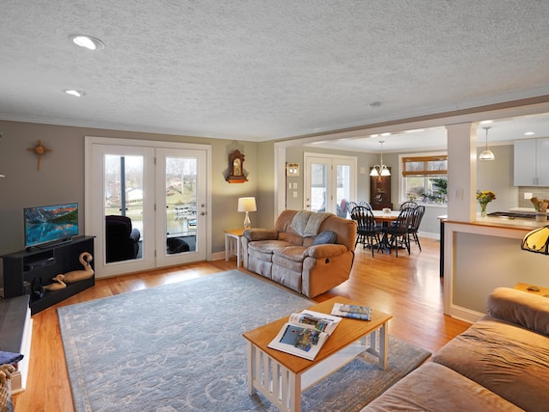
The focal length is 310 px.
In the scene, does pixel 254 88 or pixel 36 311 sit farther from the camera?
pixel 36 311

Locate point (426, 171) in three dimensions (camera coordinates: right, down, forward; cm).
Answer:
(372, -85, 763)

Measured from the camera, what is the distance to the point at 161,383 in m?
2.18

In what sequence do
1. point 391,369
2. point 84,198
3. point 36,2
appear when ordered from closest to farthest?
point 36,2
point 391,369
point 84,198

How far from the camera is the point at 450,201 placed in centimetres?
338

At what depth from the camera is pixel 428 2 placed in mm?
1467

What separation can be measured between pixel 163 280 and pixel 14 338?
2.10 metres

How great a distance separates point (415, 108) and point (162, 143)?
360 cm

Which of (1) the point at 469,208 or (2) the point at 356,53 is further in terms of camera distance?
(1) the point at 469,208

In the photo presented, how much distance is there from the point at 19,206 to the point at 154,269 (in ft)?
6.37

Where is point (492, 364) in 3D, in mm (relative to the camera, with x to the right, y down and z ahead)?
(1138, 826, 1636)

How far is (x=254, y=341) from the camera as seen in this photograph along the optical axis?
77.7 inches

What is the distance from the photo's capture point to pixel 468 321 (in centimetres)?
317

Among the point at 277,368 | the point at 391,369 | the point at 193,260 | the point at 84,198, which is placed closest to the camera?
the point at 277,368

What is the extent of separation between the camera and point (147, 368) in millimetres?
2352

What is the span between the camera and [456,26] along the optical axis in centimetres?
168

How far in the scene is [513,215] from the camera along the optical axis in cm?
447

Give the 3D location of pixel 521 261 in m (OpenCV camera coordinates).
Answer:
(2.31, 0.52, 2.93)

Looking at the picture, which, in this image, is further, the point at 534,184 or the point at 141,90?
the point at 534,184

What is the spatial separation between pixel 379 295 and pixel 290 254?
120 centimetres

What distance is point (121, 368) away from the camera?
7.71 ft

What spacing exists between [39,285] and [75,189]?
1.33 metres

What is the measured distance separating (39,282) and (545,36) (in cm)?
495
